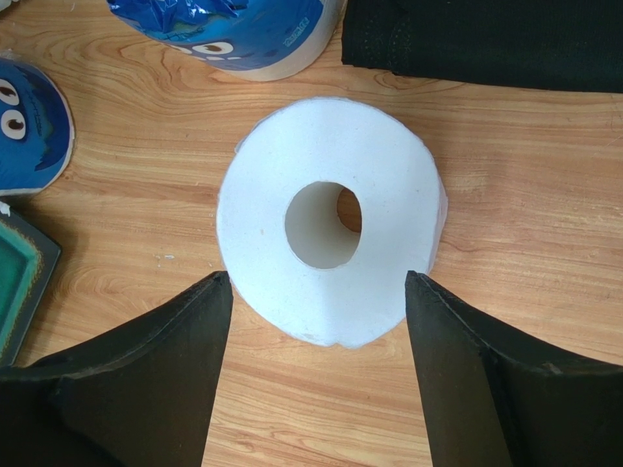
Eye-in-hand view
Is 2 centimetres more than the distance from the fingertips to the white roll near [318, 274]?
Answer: No
